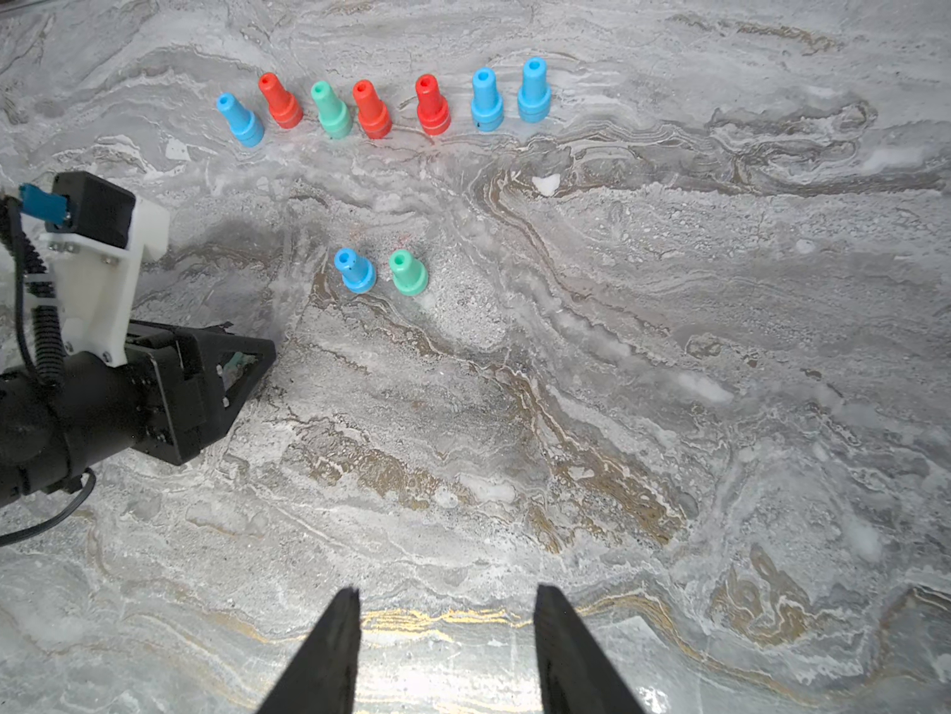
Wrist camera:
Q: in the gripper's own frame, how should the end effector translate to align with the small blue plastic stamp at (357, 270) in meters? Correction is 0.07 m left and 0.01 m up.
fingertips to the small blue plastic stamp at (357, 270), forward component along the tool axis only in meters? 0.25 m along the approach axis.
which direction should the robot hand go, and how much, to face the green cap at (408, 270) straight on
(in meters) Move 0.03 m left and 0.01 m up to align with the green cap at (408, 270).
What's the depth to the green cap at (408, 270) in meters? 0.30 m or so.
